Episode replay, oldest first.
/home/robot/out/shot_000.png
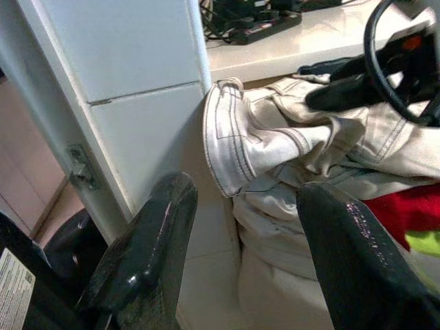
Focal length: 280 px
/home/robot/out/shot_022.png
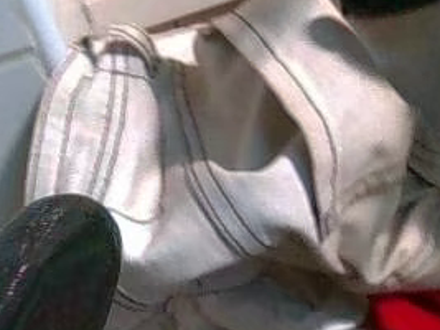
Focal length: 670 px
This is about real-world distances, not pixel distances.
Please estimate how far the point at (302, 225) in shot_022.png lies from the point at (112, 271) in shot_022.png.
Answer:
Around 148 mm.
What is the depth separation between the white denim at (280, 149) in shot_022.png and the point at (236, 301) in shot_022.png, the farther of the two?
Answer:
It's 60 mm farther away.
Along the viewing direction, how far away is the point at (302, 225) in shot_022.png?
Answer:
It's roughly 243 mm from the lens.
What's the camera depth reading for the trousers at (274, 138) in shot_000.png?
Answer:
I'd say 258 mm.
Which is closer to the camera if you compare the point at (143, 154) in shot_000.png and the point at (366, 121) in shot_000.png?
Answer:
The point at (366, 121) in shot_000.png is closest.
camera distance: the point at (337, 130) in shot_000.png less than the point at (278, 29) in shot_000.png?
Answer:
Yes.
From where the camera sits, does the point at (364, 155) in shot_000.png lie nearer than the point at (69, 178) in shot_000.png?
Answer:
Yes.
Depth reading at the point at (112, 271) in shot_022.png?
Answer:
About 103 mm from the camera.
